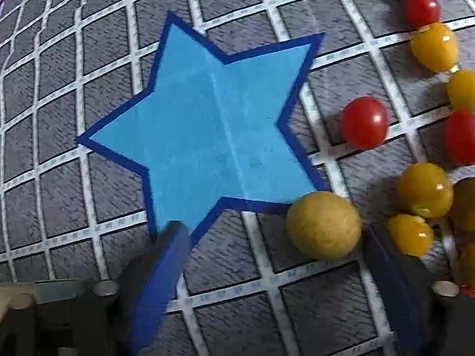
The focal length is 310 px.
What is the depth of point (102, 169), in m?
0.14
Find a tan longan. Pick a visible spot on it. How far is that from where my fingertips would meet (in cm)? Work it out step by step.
Where the fingertips would meet: at (274, 224), depth: about 13.1 cm
Tan longan: at (324, 225), depth: about 10.0 cm
Forward = object depth - fingertip depth = 10.0 - 13.1 = -3.1 cm
Right of the fingertips: about 1.6 cm
Down from the fingertips: about -0.8 cm
Total distance = sqrt(forward^2 + right^2 + down^2) = sqrt((-3.1)^2 + 1.6^2 + (-0.8)^2) = 3.6 cm
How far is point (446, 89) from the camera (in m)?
0.13
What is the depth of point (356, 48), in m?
0.14
